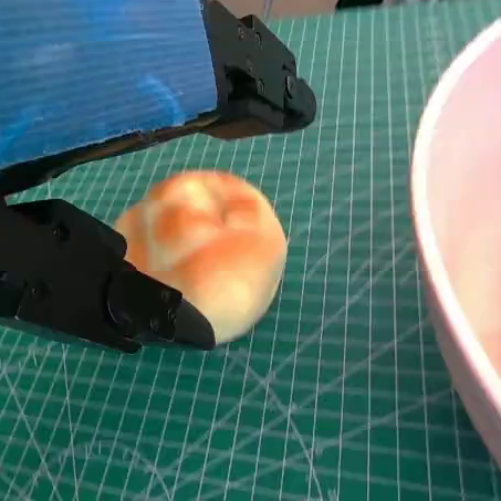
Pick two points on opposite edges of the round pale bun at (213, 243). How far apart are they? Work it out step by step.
Physical size ≈ 6.7 cm
Opposite edges: (154, 187), (272, 298)
Size in pixels = √((272 - 154)² + (298 - 187)²) = 162 px
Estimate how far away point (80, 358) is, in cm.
19.9
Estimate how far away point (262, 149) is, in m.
0.253
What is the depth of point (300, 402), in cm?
16.8
